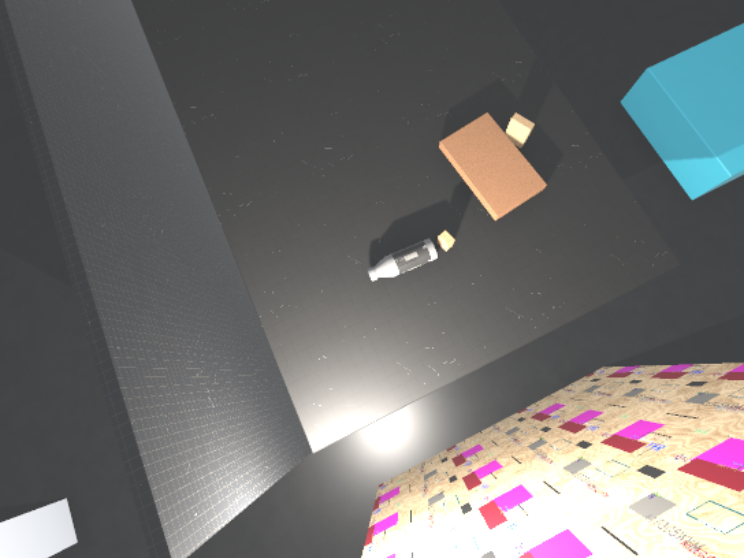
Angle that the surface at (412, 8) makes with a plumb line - 90°
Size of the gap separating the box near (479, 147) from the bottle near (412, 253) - 15.6 cm
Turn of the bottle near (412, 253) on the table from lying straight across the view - 22°
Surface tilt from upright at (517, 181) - 90°
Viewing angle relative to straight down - 12°
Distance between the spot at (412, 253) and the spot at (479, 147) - 30.7 cm
